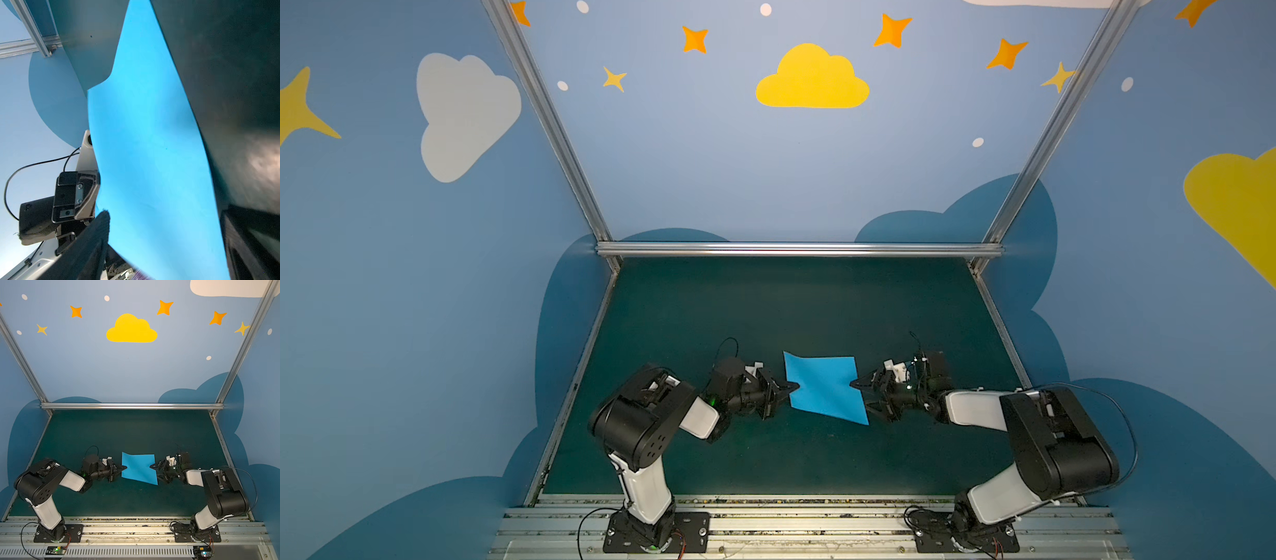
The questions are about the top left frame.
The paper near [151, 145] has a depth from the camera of 5.4 inches.
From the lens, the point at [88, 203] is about 9.5 inches away.
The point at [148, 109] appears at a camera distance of 4.8 inches.
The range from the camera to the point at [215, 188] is 3.3 inches.
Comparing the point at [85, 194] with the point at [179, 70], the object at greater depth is the point at [85, 194].
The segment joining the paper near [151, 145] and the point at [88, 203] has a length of 6.1 inches.
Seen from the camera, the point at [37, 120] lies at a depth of 29.0 inches.
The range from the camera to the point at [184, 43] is 2.5 inches.
